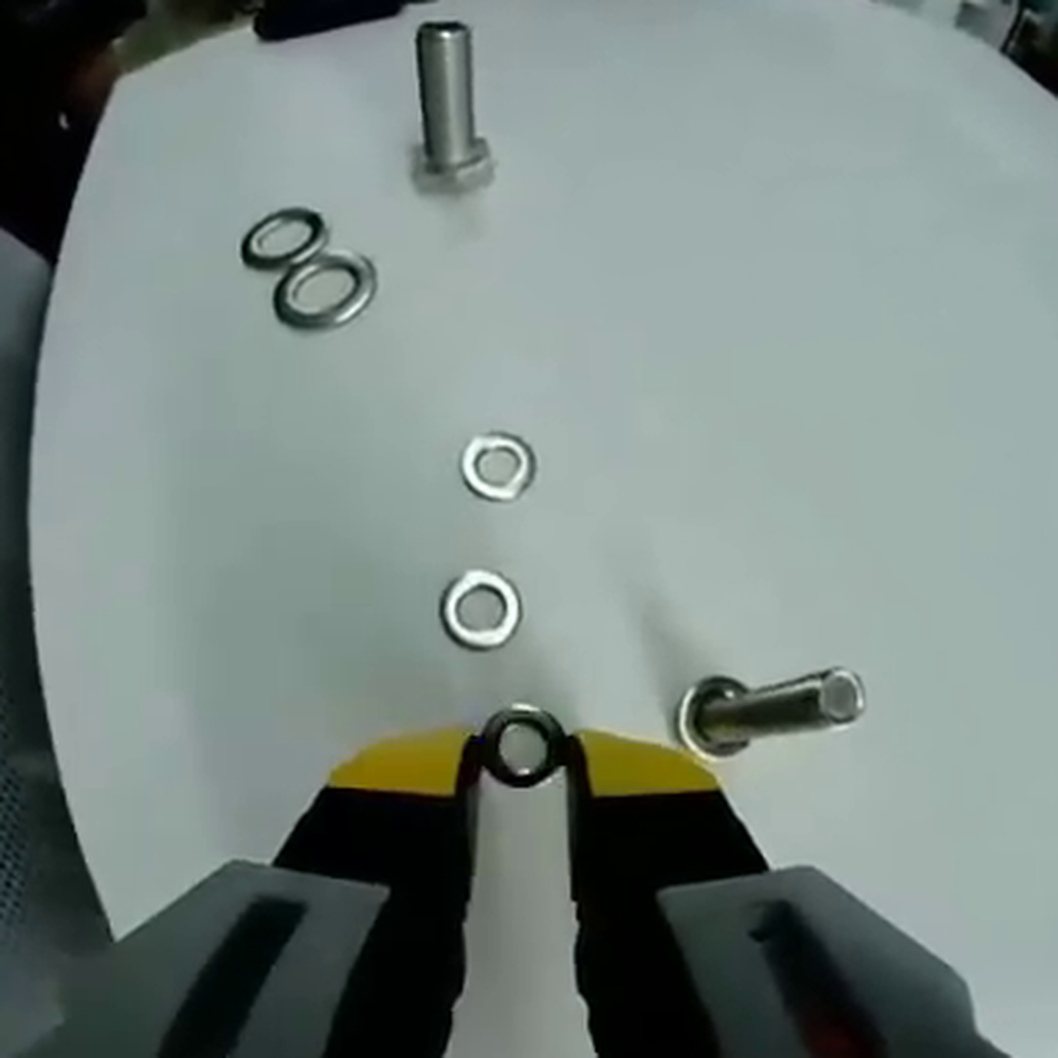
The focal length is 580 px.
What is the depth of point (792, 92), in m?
0.270
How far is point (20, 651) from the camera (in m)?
0.146
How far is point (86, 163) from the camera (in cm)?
25.8
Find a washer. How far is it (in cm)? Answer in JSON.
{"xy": [478, 637], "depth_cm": 13.7}
